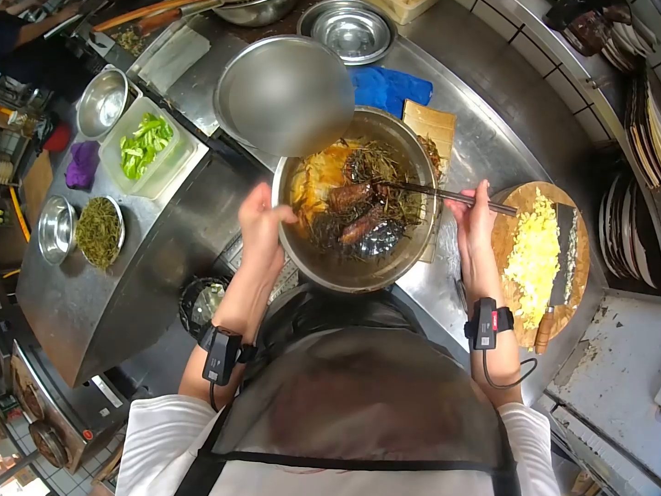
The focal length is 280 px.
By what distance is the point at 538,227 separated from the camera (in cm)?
46.3

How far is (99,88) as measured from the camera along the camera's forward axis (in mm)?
440

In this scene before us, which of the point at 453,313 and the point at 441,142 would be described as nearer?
the point at 441,142

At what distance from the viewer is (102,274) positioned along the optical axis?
569 mm

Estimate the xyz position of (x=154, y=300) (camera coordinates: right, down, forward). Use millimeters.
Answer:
(-747, 229, 1024)

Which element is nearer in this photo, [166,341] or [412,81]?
[412,81]

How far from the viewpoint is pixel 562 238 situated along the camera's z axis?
47.4 cm

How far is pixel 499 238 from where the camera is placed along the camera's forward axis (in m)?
0.48

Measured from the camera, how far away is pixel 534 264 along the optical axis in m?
0.46

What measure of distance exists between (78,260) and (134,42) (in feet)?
2.44

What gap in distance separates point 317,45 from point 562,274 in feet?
2.34

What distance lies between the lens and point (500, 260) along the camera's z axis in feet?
1.60

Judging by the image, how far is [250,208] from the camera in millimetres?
341

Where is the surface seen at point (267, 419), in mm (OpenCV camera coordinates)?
(-51, 144, 202)

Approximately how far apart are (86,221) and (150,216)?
6.92 inches

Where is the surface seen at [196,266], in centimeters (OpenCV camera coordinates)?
(-54.2, 7.6, 105.4)

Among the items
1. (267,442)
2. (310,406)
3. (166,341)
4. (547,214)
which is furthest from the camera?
(166,341)

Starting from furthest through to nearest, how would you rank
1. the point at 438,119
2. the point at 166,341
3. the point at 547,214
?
the point at 166,341, the point at 438,119, the point at 547,214

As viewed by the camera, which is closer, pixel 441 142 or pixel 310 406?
pixel 310 406

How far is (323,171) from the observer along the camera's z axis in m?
0.44

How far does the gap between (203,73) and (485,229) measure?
29.34 inches

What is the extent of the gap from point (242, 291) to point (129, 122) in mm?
549

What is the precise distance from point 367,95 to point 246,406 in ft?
1.95
